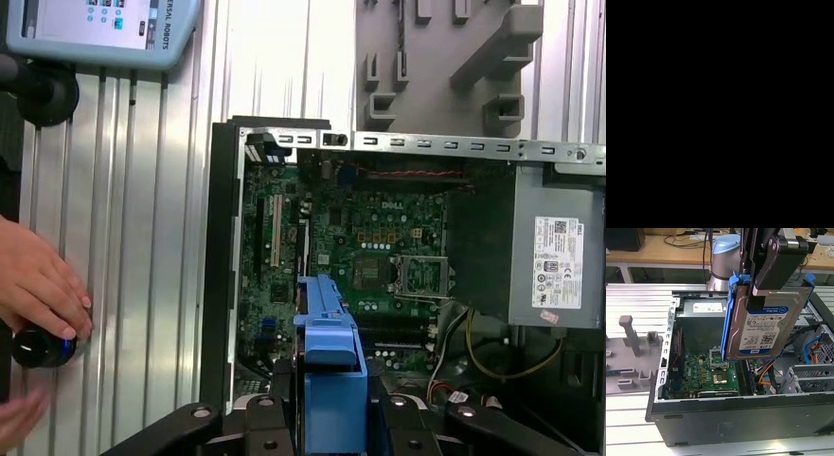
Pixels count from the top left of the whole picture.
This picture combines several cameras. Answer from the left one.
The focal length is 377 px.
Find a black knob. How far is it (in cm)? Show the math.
Location: (38, 350)
Edges: (45, 329), (45, 367)
Span in the image = 367 − 329 = 38 px
Actual span ≈ 4.2 cm
Depth = focal length × actual span ÷ span in the image = 377 × 4.2 ÷ 38 = 41.7 cm
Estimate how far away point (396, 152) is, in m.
0.30
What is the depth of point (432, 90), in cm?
47.2
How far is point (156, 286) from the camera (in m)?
0.48
